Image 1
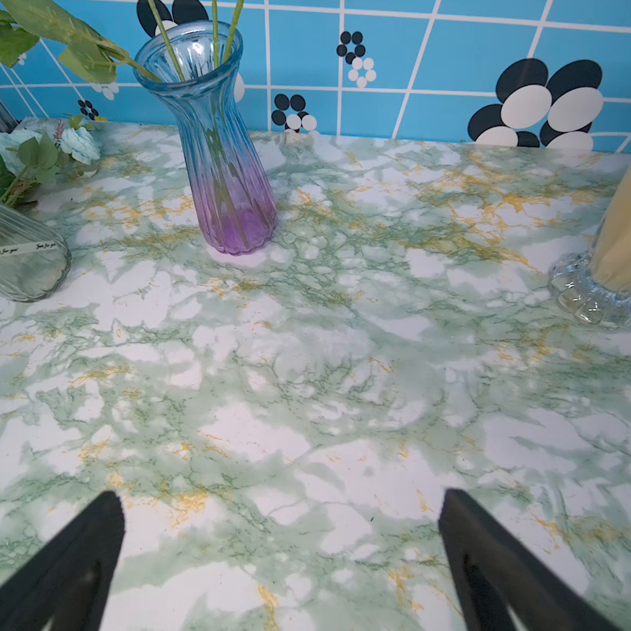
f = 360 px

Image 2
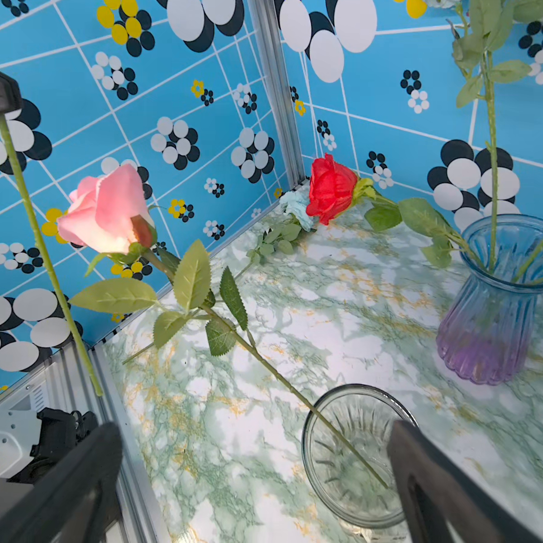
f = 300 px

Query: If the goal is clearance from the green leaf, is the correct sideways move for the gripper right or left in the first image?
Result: right
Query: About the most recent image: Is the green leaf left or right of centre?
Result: left
